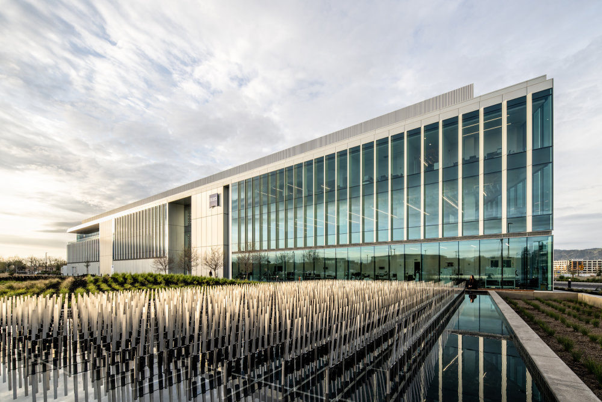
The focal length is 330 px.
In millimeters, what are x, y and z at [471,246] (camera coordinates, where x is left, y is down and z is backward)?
(-11633, 3119, -22797)

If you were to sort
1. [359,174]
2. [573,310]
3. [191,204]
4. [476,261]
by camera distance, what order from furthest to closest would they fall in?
1. [191,204]
2. [359,174]
3. [476,261]
4. [573,310]

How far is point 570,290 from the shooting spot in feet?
68.6

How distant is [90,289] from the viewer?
627 inches

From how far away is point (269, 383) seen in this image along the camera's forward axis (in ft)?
16.0

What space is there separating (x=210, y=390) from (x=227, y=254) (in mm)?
37955

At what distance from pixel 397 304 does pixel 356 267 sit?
19.8 metres

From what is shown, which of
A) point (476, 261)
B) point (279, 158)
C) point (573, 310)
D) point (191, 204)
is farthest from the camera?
point (191, 204)

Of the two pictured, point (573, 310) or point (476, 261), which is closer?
point (573, 310)

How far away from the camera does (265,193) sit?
3728 centimetres

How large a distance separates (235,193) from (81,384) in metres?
36.6

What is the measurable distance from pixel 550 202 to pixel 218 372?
22.1m

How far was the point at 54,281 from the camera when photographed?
69.8ft

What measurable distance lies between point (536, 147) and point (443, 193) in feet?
20.1

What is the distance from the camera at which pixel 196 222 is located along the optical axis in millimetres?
46062

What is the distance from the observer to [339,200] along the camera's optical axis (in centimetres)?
3023

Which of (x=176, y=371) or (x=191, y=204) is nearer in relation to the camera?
(x=176, y=371)

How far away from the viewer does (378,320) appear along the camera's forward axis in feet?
25.6

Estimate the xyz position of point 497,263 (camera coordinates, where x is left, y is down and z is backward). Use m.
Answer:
(-12.81, 4.04, -21.80)

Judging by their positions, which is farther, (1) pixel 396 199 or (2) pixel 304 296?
(1) pixel 396 199

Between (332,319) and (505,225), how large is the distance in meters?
18.9

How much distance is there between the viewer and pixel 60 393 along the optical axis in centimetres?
487

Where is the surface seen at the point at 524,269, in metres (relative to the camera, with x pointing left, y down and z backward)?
(-13.91, 4.28, -20.86)
